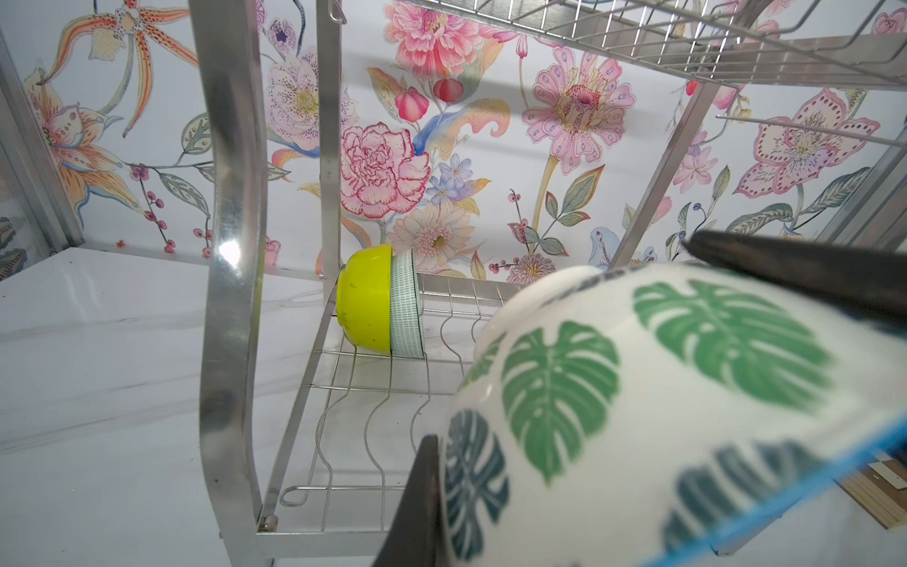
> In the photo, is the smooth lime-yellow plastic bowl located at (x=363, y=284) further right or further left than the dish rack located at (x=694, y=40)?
Left
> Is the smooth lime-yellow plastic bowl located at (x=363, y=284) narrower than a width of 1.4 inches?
No
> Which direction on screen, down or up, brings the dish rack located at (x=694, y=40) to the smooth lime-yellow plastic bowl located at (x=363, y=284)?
Down
